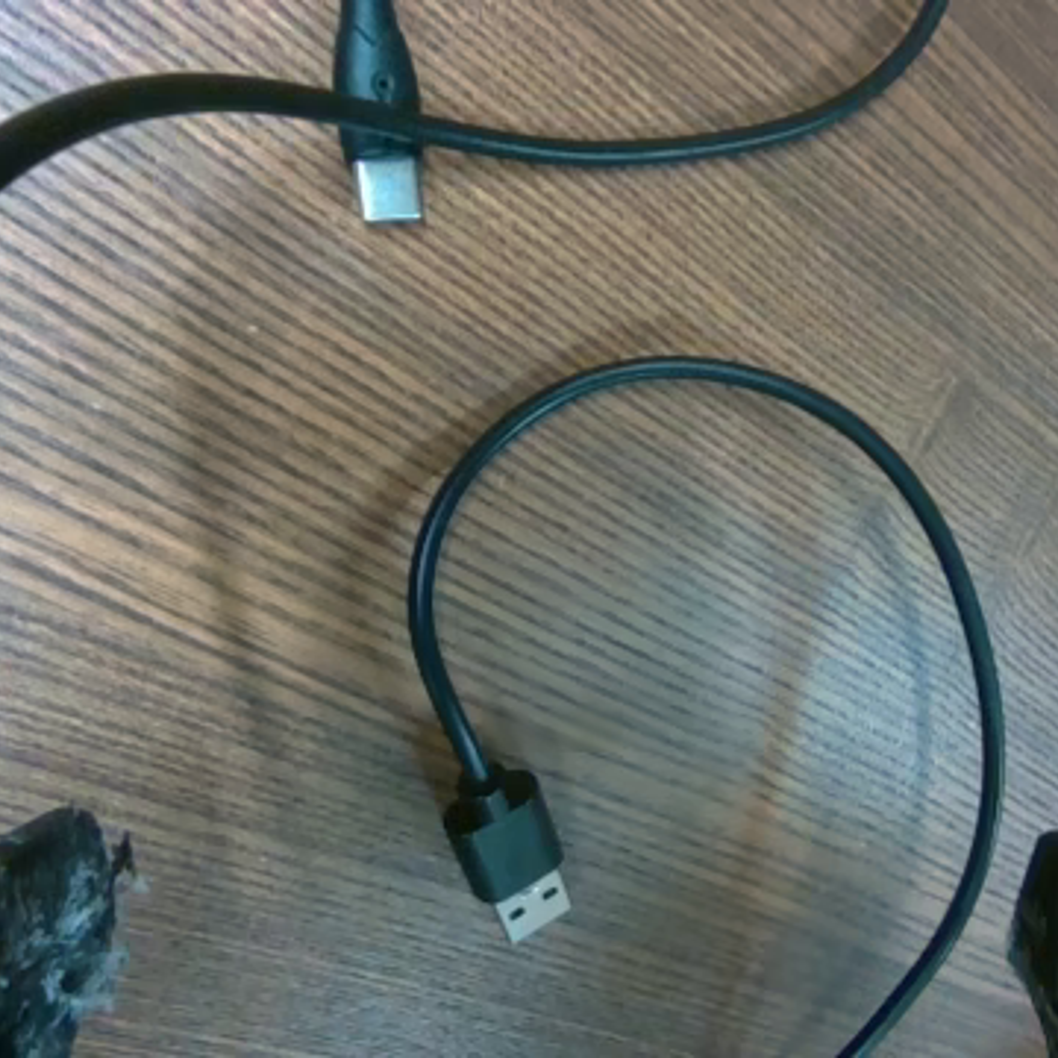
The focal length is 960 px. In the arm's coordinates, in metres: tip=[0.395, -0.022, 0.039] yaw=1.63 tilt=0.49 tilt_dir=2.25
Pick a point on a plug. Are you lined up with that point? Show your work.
Plug: pixel (501, 827)
Spot straight below the gripper: (439, 708)
Error right in the image ≈ 0.008 m
Error up in the image ≈ -0.019 m
Image right, in the arm's axes = (cos(yaw), sin(yaw)) = (cos(1.63), sin(1.63)) = (-0.059, 0.998)
Image up, in the arm's axes = (-sin(yaw), cos(yaw)) = (-0.998, -0.059)
Move = error right · image right + error up · image up = 0.008 · (-0.059, 0.998) + (-0.019) · (-0.998, -0.059) = (0.018, 0.009) m
New position = tip + move = (0.395, -0.022) + (0.018, 0.009) = (0.413, -0.013) m
Length of the move = √(0.018² + 0.009²) = 0.02012 m
Lined up (within 0.02 m)? 0.02012 ≥ 0.02, so no
